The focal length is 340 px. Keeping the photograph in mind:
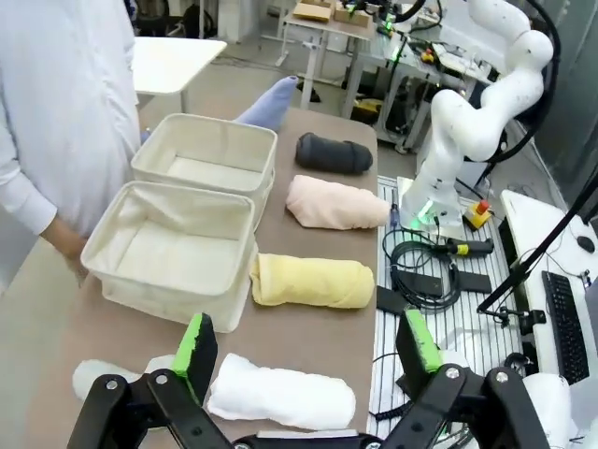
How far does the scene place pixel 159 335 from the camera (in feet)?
1.836

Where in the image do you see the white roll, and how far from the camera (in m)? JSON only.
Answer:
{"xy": [279, 396], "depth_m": 0.458}

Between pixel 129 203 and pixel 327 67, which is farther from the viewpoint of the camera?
pixel 327 67

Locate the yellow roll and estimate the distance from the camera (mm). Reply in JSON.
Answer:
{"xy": [311, 280], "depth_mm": 605}

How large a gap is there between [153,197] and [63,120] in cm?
24.9

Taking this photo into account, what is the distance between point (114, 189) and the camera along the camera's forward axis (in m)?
0.704

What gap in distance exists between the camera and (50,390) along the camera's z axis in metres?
0.442

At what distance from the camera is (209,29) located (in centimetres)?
368.9

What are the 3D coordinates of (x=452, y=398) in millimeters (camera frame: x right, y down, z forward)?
(45, 49, 82)

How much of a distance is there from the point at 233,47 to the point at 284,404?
4116 mm

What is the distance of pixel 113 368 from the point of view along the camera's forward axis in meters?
0.474

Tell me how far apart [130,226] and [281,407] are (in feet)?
1.569

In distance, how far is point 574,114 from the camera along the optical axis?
2.504m

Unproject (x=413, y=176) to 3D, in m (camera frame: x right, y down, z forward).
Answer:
(0.872, -0.393, 2.426)

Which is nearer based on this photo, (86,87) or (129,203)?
(86,87)

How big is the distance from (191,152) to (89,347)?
0.544 m

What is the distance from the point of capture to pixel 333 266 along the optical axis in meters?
0.627

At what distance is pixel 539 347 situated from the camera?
2.403 ft

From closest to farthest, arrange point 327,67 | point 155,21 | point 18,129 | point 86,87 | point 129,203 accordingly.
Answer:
point 18,129 → point 86,87 → point 129,203 → point 155,21 → point 327,67
